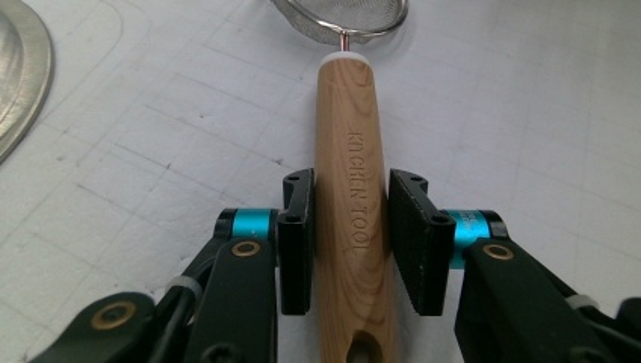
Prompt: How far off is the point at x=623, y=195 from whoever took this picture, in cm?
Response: It's roughly 12.4 cm from the lens.

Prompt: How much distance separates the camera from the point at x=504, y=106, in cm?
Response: Maybe 14.2 cm.

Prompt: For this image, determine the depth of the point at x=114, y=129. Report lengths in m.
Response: The camera is 0.129 m from the point at x=114, y=129.

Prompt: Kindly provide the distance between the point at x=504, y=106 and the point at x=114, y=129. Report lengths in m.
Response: Approximately 0.162 m.

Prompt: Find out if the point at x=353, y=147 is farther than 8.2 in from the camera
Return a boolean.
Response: false

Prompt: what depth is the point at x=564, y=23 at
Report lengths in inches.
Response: The point at x=564, y=23 sits about 6.6 in away.

